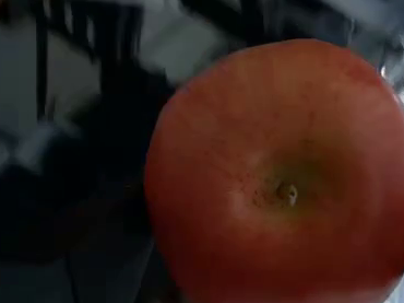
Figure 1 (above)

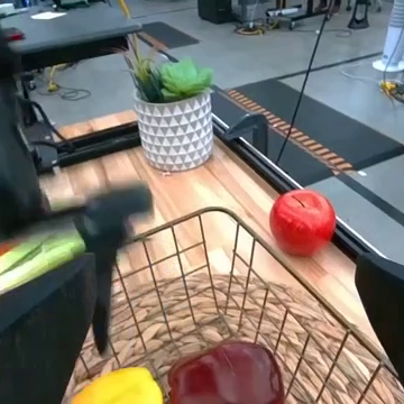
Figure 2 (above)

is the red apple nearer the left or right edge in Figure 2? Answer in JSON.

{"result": "right"}

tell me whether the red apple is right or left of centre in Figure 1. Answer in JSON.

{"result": "right"}

